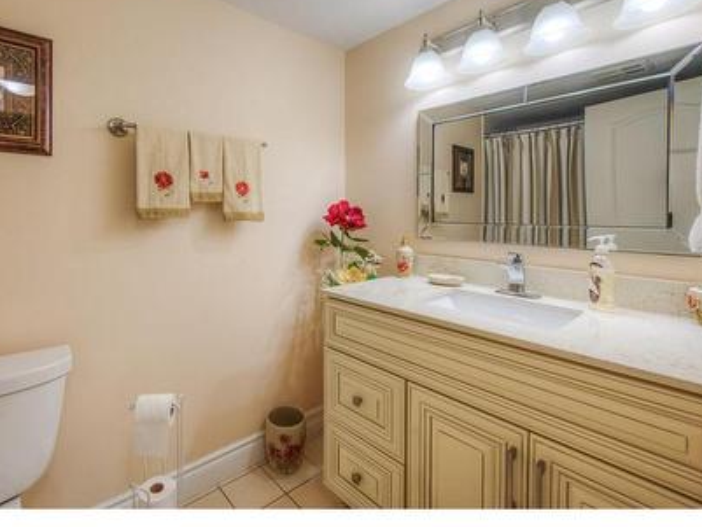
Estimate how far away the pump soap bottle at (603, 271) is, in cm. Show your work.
Endpoints: (603, 234), (600, 307)
Physical size ≈ 23.1 cm
Size in the image = sqrt((603 - 600)^2 + (307 - 234)^2) = 73 px
Focal length ≈ 330 px
Distance = focal length * physical size / size in the image = 330 * 23.1 / 73 = 104.4 cm
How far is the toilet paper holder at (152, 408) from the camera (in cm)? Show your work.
Endpoints: (131, 406), (179, 406)
Physical size ≈ 15.9 cm
Size in the image = 179 - 131 = 48 px
Distance = focal length * physical size / size in the image = 330 * 15.9 / 48 = 109.3 cm
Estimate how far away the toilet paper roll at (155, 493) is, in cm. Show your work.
Endpoints: (133, 491), (177, 491)
Physical size ≈ 14.3 cm
Size in the image = 177 - 133 = 44 px
Distance = focal length * physical size / size in the image = 330 * 14.3 / 44 = 107.2 cm
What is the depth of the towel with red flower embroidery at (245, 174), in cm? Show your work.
Endpoints: (242, 138), (242, 220)
Physical size ≈ 36.0 cm
Size in the image = 220 - 138 = 82 px
Distance = focal length * physical size / size in the image = 330 * 36.0 / 82 = 144.9 cm
